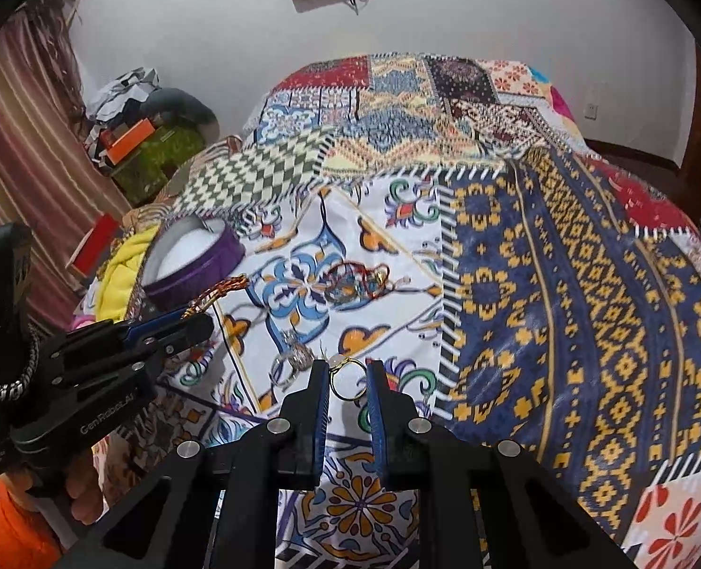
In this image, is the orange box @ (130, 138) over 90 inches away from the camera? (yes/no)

No

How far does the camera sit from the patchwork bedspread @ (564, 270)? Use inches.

It's roughly 5.6 inches from the lens.

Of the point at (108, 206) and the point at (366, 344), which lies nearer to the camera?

Closer: the point at (366, 344)

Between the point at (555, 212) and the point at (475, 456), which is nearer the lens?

That would be the point at (475, 456).

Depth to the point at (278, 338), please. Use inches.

I'd say 7.3 inches.

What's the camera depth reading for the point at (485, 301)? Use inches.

Maybe 6.8 inches.

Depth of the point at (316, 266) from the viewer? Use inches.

It's roughly 8.7 inches from the lens.

